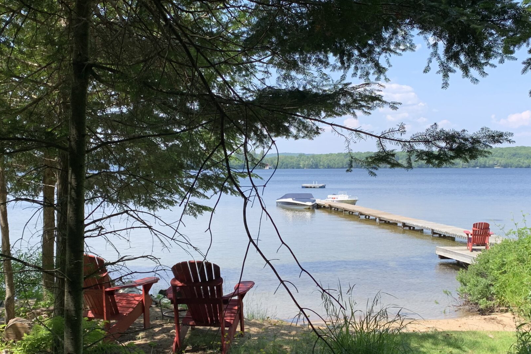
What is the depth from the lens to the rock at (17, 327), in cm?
584.8
